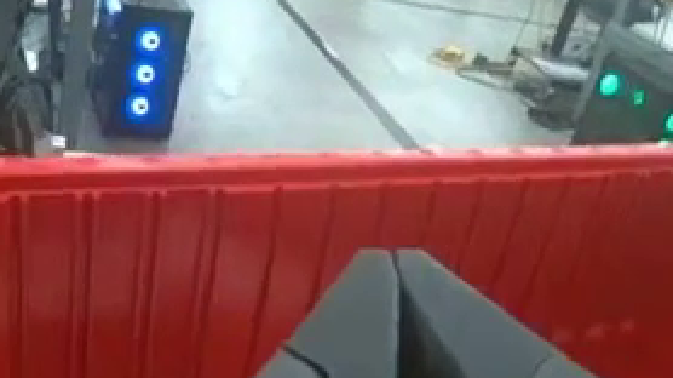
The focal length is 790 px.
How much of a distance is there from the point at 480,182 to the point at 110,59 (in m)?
2.202

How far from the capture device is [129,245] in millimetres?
393

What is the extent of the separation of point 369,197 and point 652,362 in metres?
0.316

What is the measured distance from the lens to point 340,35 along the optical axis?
4.346 metres

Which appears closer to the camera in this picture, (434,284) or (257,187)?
(434,284)

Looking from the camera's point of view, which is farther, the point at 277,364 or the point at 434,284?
the point at 434,284

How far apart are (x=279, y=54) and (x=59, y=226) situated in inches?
138.90

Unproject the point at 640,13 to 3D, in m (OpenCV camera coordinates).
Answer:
(1.456, -0.844, 3.797)

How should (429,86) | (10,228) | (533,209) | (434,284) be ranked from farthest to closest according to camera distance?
(429,86)
(533,209)
(10,228)
(434,284)

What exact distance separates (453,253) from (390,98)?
3217mm

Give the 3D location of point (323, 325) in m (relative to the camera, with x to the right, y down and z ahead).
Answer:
(-0.001, 0.014, 0.082)

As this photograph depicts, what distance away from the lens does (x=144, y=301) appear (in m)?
0.412

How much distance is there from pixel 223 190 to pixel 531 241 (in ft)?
0.693

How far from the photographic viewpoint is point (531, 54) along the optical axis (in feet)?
14.448

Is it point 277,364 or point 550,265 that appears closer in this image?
point 277,364

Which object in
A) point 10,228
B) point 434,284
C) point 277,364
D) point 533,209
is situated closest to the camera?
point 277,364

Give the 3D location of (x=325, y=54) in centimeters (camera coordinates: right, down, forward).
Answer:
(-5.9, -68.3, 398.7)

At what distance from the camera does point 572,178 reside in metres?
0.491

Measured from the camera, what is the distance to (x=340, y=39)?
4.299 metres

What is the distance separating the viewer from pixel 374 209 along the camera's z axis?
441mm

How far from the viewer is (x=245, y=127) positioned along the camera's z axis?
2.972 metres

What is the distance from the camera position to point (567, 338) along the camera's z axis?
56.5cm

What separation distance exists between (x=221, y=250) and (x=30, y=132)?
10.72 inches
